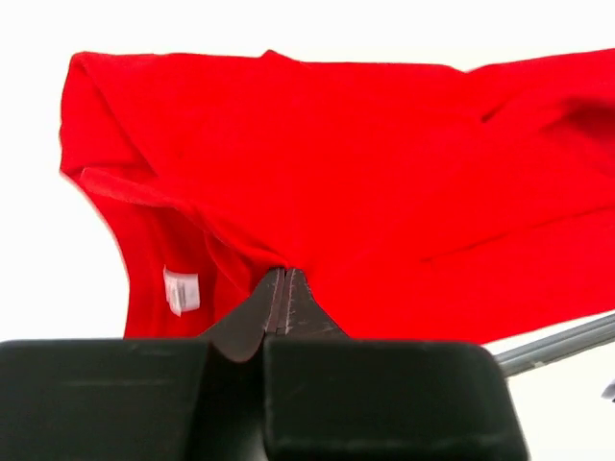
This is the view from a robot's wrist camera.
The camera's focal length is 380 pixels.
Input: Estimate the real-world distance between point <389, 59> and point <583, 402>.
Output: roughly 44.8 centimeters
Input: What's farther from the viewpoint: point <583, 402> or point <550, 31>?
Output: Point <583, 402> is further away.
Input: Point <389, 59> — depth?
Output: 26.1 centimeters or so.
